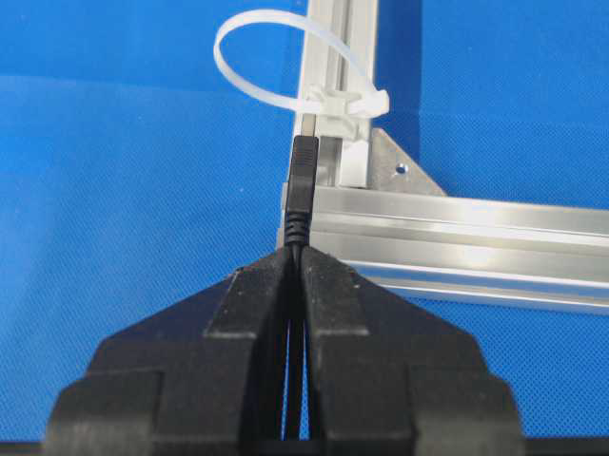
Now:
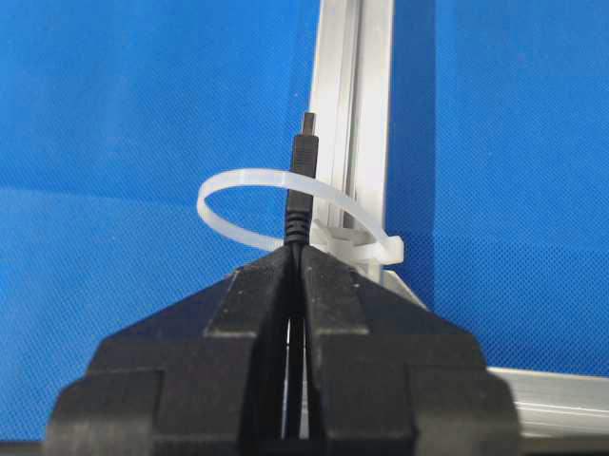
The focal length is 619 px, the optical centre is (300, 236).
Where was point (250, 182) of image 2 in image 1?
[259, 20]
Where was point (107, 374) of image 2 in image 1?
on the gripper
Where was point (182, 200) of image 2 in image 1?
[198, 84]
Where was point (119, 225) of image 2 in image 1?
[143, 105]
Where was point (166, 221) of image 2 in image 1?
[185, 102]
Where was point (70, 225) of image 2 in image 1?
[101, 105]
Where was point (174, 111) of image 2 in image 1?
[191, 13]
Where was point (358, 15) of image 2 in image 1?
out of view
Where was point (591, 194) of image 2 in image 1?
[560, 81]
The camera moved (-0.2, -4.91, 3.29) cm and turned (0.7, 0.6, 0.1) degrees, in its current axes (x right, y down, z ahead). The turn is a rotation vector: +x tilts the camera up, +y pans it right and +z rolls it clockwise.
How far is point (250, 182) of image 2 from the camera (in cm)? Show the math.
Match in image 1: (259, 20)
Lens distortion: small
Corrected for the turn = (259, 20) rotated by (-0.7, -0.6, -0.1) degrees = (252, 28)
Parallax in y = 28 − 182 = -154 px
Pixels from centre = 28 − 236 = -208 px
Depth = (focal length × move down − pixels from centre × move ahead) ÷ parallax = (619 × (-4.91) − (-208) × 3.29) ÷ (-154) = (-3039.29 − (-684.32)) ÷ (-154) = -2354.97 ÷ (-154) = 15.3 cm
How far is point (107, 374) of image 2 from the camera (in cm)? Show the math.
Match in image 1: it moves with the camera, so can't triangulate
Estimated depth ≈ 7.2 cm
